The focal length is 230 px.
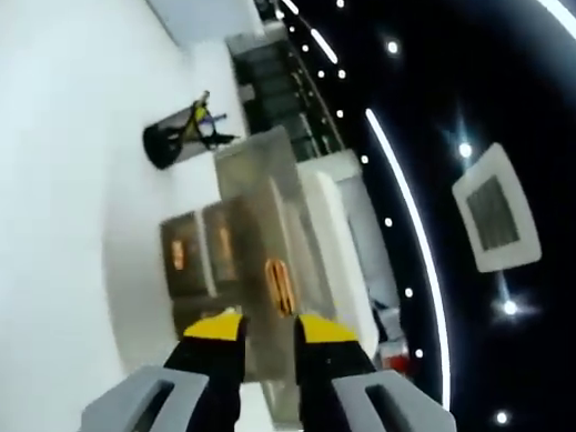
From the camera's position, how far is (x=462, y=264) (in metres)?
2.524

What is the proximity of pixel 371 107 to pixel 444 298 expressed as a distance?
356.9 cm

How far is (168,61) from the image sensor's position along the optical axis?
1.390 ft

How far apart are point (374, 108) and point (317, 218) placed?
4.339 m

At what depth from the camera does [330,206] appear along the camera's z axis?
26.1cm

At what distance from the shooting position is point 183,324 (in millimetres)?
254

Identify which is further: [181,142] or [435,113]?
[435,113]

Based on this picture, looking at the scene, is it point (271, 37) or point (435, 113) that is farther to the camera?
point (271, 37)

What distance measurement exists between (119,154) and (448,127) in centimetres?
306.8

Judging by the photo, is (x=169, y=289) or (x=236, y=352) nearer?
(x=236, y=352)

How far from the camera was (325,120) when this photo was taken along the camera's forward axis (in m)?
5.097

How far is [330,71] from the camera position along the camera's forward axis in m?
4.849

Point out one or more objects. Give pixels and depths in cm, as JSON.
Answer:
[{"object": "pen cup", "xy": [177, 137], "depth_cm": 30.6}]

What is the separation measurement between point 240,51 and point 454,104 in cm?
544.0

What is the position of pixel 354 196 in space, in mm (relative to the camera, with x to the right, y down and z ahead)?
(1606, -471, 5510)

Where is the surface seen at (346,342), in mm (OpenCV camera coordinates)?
(23, 49, 81)

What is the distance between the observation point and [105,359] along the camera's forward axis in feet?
0.444

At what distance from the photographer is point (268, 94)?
5008 millimetres
